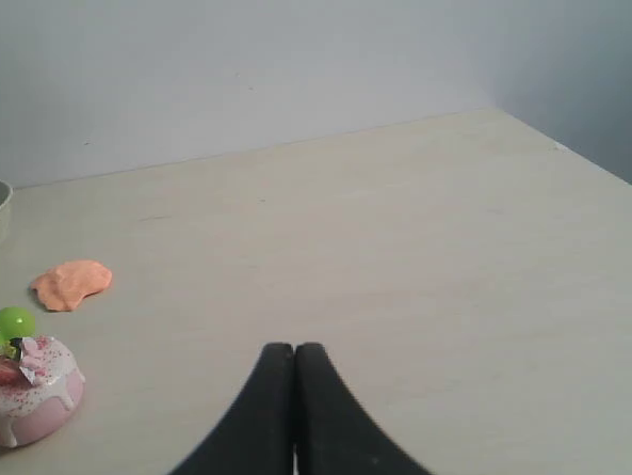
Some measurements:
Looking down the gripper's axis, the fingertips are behind the clay by 32 centimeters.
Compared with the fingertips, the clay sits off to the side by 19 centimeters to the left.
